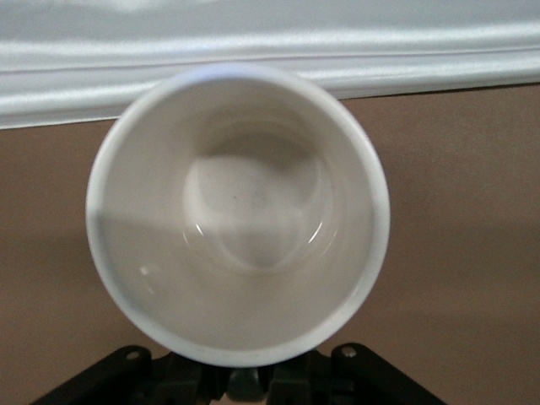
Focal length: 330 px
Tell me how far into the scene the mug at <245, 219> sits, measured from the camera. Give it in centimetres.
Its depth is about 18.5 centimetres.
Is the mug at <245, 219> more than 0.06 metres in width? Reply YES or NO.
YES
